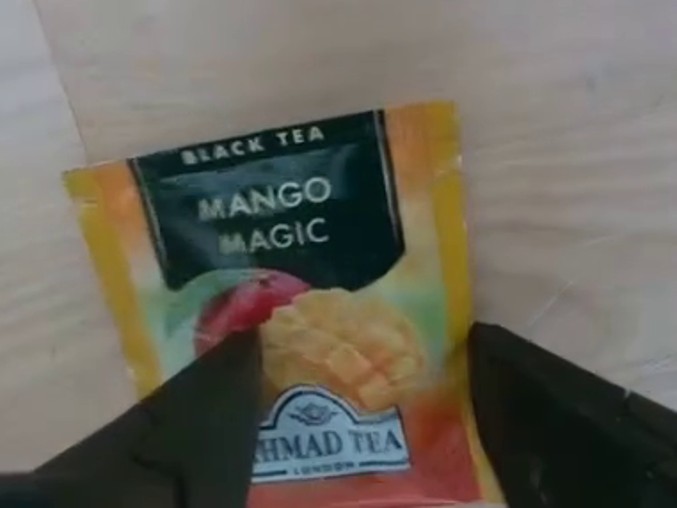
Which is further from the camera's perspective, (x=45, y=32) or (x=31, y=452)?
(x=31, y=452)

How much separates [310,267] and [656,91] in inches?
2.14

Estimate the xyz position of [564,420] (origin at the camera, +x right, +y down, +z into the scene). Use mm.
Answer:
(28, 21, 73)

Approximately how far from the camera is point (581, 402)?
0.240 ft

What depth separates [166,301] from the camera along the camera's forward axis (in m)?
0.091

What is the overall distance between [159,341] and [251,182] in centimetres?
3.1

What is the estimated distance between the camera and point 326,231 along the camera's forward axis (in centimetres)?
8.7

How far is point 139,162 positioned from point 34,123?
0.052 ft

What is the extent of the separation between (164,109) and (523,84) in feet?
0.165

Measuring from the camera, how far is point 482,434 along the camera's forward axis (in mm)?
99

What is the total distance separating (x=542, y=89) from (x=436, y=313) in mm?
36

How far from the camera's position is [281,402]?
0.315ft

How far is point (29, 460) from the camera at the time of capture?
10.0cm

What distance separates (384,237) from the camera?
0.286 feet

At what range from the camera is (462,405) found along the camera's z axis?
0.097 metres

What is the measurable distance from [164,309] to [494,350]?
52 mm

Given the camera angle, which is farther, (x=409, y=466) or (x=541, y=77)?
(x=409, y=466)

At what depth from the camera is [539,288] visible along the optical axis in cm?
9.1

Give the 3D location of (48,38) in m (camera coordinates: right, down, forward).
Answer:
(-0.040, -0.030, 0.076)

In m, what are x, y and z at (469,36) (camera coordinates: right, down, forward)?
(0.018, -0.029, 0.077)
